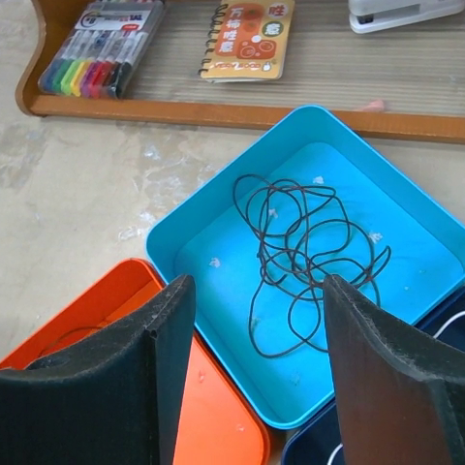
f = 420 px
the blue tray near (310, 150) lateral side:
right
